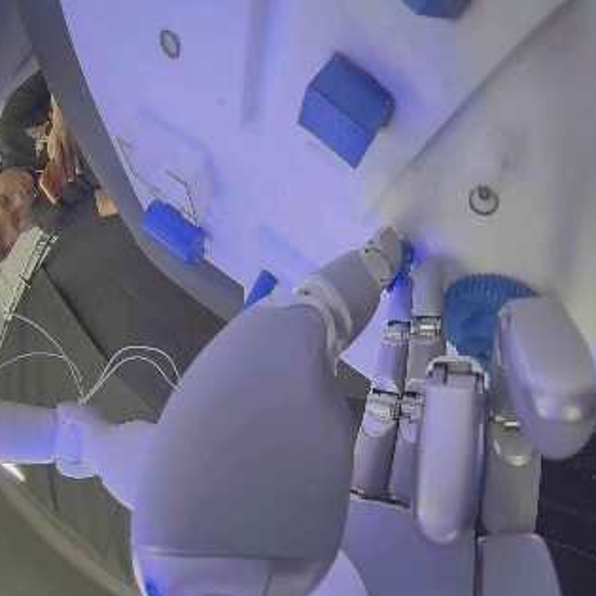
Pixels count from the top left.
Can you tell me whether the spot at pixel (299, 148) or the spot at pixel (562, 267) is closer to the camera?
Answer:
The spot at pixel (562, 267)
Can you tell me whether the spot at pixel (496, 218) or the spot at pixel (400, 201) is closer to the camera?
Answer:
The spot at pixel (496, 218)
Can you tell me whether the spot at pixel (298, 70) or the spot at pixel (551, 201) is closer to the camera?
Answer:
The spot at pixel (551, 201)
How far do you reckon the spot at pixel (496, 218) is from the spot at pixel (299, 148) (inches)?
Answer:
3.3 inches
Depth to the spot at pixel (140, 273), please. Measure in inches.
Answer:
51.6 inches
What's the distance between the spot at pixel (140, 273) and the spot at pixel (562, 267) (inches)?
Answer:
62.3 inches
